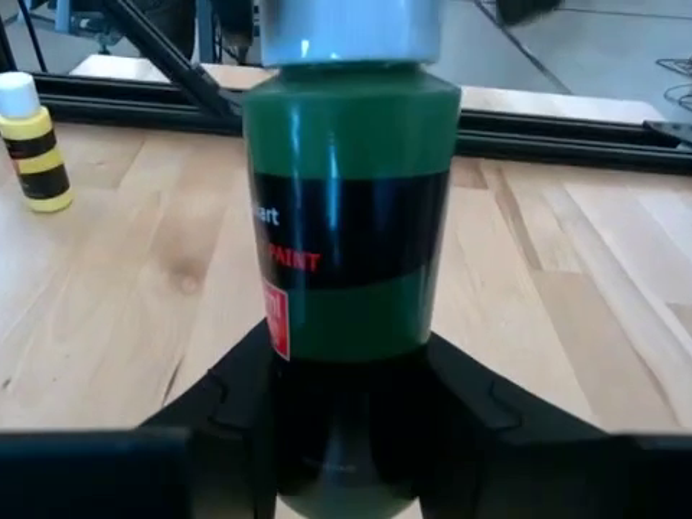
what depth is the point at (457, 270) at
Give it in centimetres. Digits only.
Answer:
35.8
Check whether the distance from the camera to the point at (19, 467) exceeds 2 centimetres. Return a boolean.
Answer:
true
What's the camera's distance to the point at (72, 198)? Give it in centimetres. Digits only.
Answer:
35.9
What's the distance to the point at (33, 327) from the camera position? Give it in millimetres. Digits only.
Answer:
264
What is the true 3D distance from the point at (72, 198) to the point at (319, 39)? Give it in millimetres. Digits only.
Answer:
371
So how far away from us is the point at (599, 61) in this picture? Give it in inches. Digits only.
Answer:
138.5
